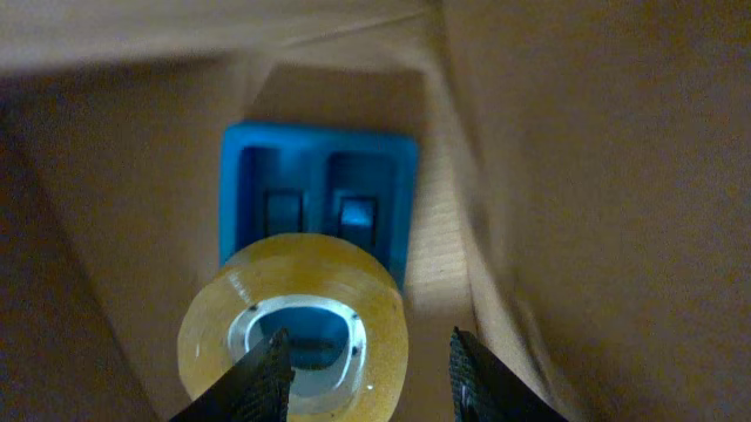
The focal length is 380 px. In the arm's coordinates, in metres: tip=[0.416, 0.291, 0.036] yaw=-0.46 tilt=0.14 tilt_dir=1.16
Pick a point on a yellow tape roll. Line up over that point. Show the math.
Yellow tape roll: at (290, 264)
Where the gripper would land: (371, 336)
Error right in the image ≈ -0.021 m
Error up in the image ≈ 0.019 m
Image right, in the arm's axes = (cos(yaw), sin(yaw)) = (cos(-0.46), sin(-0.46)) = (0.896, -0.444)
Image up, in the arm's axes = (-sin(yaw), cos(yaw)) = (0.444, 0.896)
Move = error right × image right + error up × image up = -0.021 × (0.896, -0.444) + 0.019 × (0.444, 0.896) = (-0.010, 0.026) m
Goal = tip + move = (0.416, 0.291) + (-0.010, 0.026) = (0.406, 0.317) m
Distance to move = √((-0.010)² + 0.026²) = 0.028 m
Lined up before the move (within 0.02 m)? 0.028 ≥ 0.02, so no
